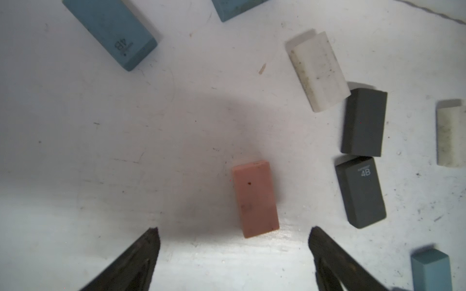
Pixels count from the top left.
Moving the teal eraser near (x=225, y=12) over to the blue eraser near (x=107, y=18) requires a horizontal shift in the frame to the left.
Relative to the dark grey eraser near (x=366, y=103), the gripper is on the left.
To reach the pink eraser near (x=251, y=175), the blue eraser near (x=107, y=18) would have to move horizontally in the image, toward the right.
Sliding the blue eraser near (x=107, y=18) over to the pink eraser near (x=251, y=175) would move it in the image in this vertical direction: down.
